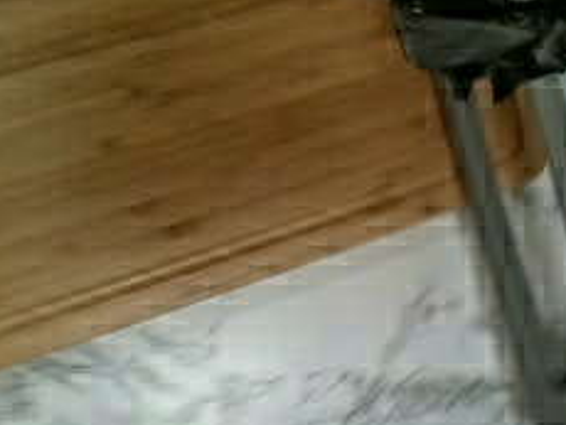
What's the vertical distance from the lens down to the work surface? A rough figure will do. 40 cm.
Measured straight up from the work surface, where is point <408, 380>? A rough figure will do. 0 cm.
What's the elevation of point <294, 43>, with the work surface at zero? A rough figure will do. 2 cm.
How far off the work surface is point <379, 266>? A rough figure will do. 0 cm.
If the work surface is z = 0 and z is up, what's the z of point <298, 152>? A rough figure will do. 2 cm.
